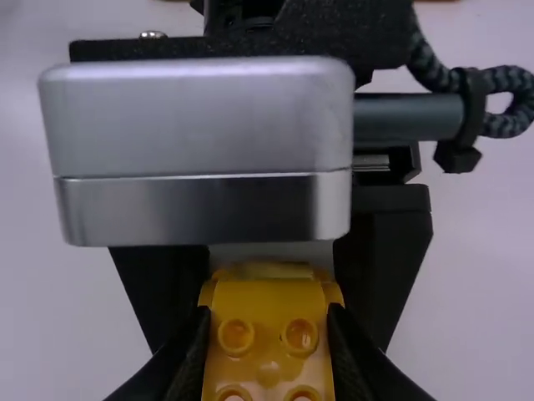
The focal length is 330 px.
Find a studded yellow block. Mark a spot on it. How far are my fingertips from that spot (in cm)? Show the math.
Where the fingertips would meet: at (270, 324), depth ~ 9.5 cm
Studded yellow block: at (268, 351), depth ~ 8.4 cm
Ahead = object depth - fingertip depth = 8.4 - 9.5 = -1.1 cm
Right of the fingertips ~ -0.1 cm
Down from the fingertips ~ 0.3 cm
Distance = sqrt(ahead**2 + right**2 + down**2) = sqrt((-1.1)**2 + (-0.1)**2 + 0.3**2) = 1.1 cm
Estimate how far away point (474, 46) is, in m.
0.314
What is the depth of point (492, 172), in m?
0.212
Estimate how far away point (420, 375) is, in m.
0.139
